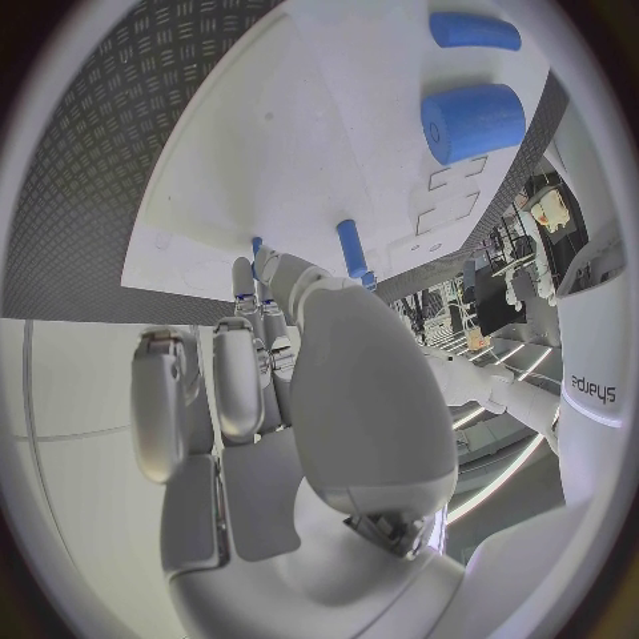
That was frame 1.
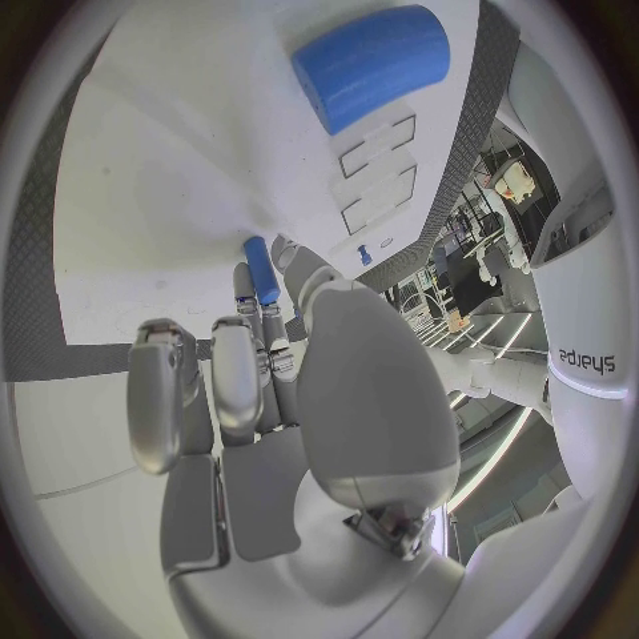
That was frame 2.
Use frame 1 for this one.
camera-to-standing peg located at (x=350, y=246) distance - 14.2 cm
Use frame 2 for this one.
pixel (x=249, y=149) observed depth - 7.4 cm
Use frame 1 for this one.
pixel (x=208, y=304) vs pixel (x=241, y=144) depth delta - 18.4 cm
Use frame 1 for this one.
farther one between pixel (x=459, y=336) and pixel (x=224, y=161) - pixel (x=459, y=336)
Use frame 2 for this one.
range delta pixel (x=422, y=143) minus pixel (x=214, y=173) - 2.9 cm
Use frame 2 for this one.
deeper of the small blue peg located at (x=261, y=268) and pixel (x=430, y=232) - pixel (x=430, y=232)
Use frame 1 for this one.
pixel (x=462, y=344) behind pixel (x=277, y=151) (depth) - 271.5 cm
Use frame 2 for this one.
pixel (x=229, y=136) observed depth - 6.4 cm
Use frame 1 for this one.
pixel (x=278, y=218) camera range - 13.1 cm
